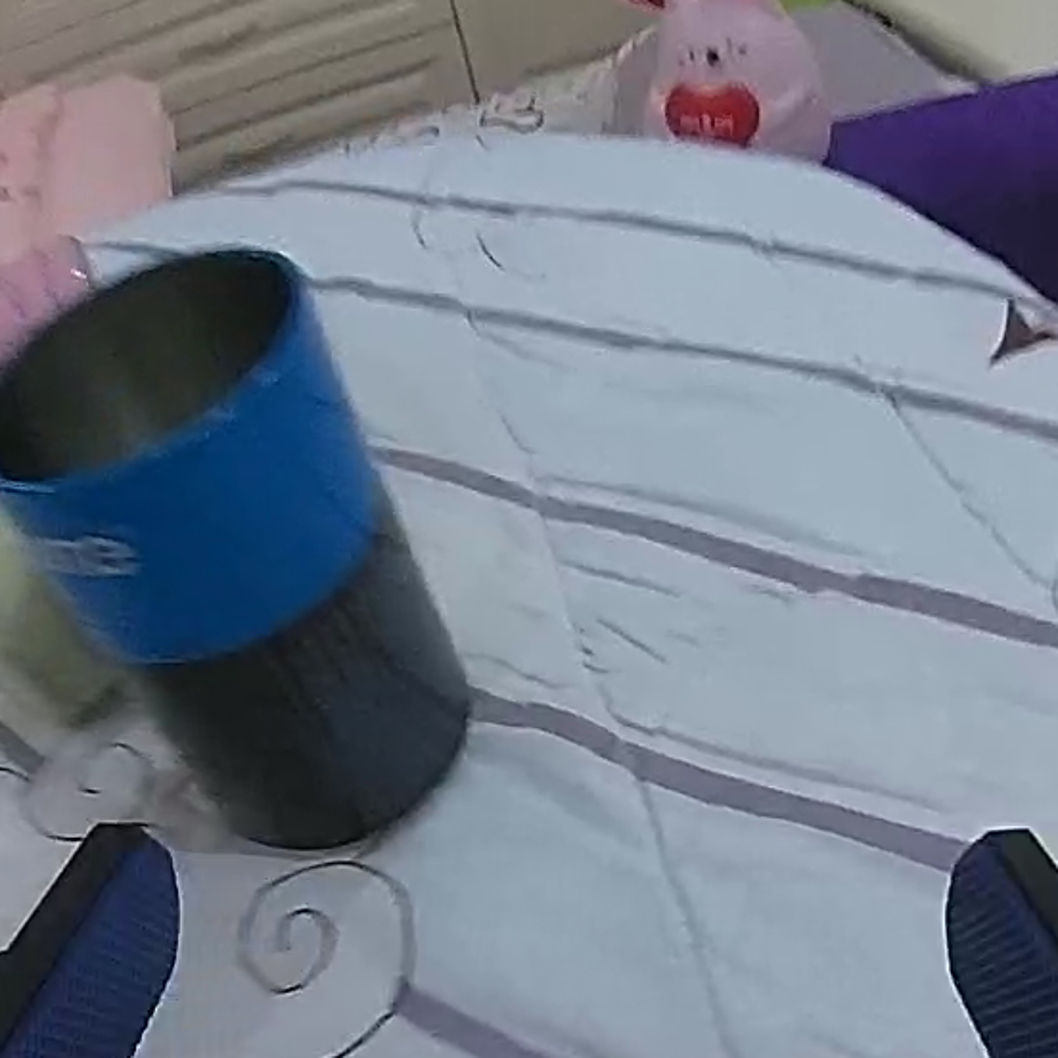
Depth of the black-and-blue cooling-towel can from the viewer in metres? 0.167 metres.
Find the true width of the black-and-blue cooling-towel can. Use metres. 0.056 metres.
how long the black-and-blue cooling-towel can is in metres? 0.117 metres.
